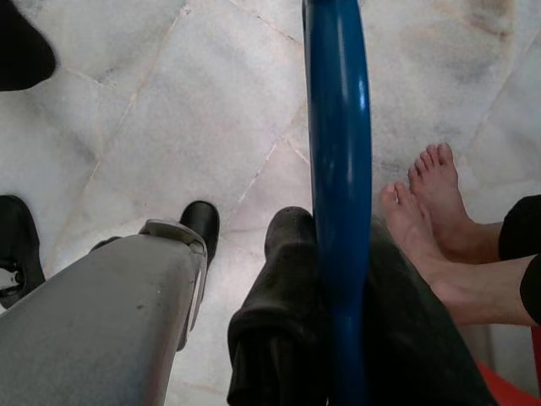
> Which is the closer of the two, pixel (412, 269) or pixel (174, 214)?
Pixel (412, 269)
